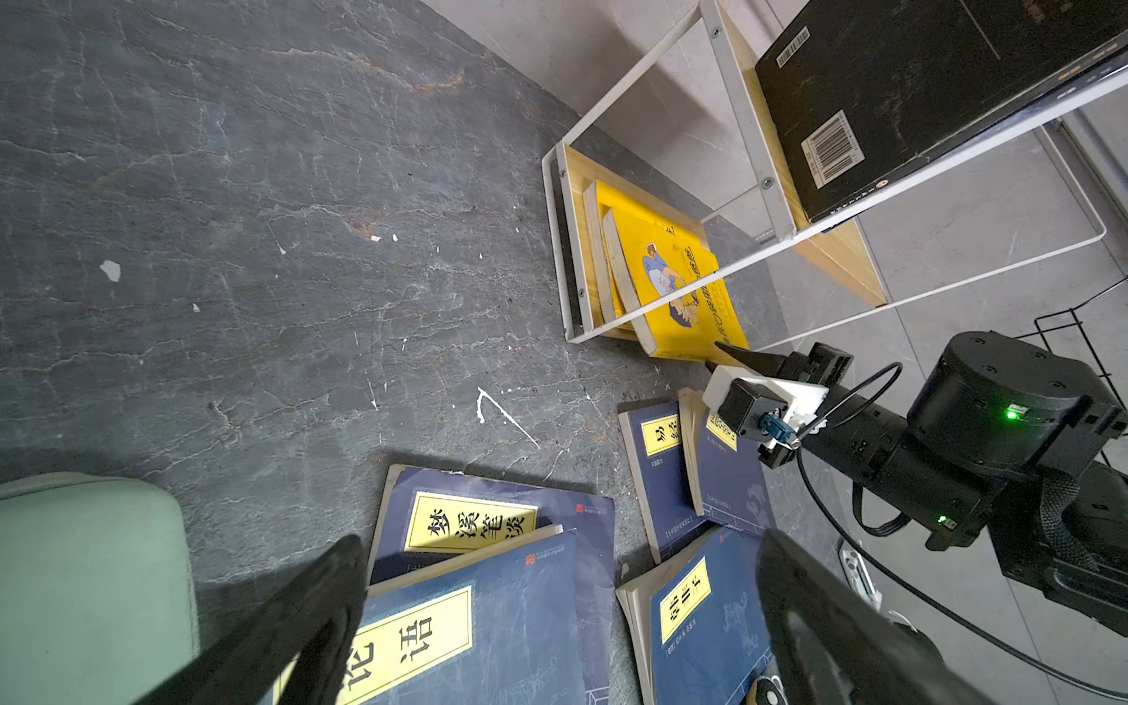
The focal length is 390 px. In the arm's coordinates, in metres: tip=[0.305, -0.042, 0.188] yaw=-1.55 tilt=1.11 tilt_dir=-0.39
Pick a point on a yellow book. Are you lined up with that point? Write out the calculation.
Yellow book: at (660, 258)
Where the gripper would land if lowered vertically: (357, 566)
Error right in the image ~ 0.222 m
Error up in the image ~ 0.262 m
Image right, in the arm's axes = (cos(yaw), sin(yaw)) = (cos(-1.55), sin(-1.55)) = (0.021, -1.000)
Image up, in the arm's axes = (-sin(yaw), cos(yaw)) = (1.000, 0.021)
Move = error right * image right + error up * image up = 0.222 * (0.021, -1.000) + 0.262 * (1.000, 0.021) = (0.267, -0.216) m
New position = tip + move = (0.305, -0.042) + (0.267, -0.216) = (0.572, -0.258) m
Distance to move = sqrt(0.267**2 + (-0.216)**2) = 0.343 m
Lined up (within 0.02 m)? 0.343 >= 0.02, so no
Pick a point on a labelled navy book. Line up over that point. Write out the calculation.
Labelled navy book: at (722, 456)
Where the gripper would land if lowered vertically: (357, 566)
Error right in the image ~ 0.364 m
Error up in the image ~ 0.098 m
Image right, in the arm's axes = (cos(yaw), sin(yaw)) = (cos(-1.55), sin(-1.55)) = (0.021, -1.000)
Image up, in the arm's axes = (-sin(yaw), cos(yaw)) = (1.000, 0.021)
Move = error right * image right + error up * image up = 0.364 * (0.021, -1.000) + 0.098 * (1.000, 0.021) = (0.106, -0.362) m
New position = tip + move = (0.305, -0.042) + (0.106, -0.362) = (0.411, -0.404) m
Distance to move = sqrt(0.106**2 + (-0.362)**2) = 0.377 m
Lined up to begin with (within 0.02 m)? 0.377 >= 0.02, so no
